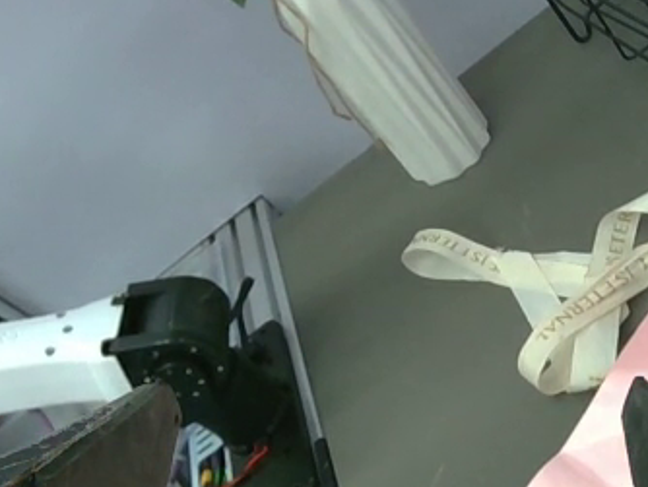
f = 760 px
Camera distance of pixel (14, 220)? Approximately 82.8 centimeters
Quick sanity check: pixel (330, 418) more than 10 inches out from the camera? Yes
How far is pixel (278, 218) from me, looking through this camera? Approximately 84.5 centimeters
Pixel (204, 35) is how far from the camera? Approximately 74.6 centimeters
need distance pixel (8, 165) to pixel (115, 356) Approximately 35.5 centimeters
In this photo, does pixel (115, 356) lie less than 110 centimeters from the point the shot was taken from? Yes
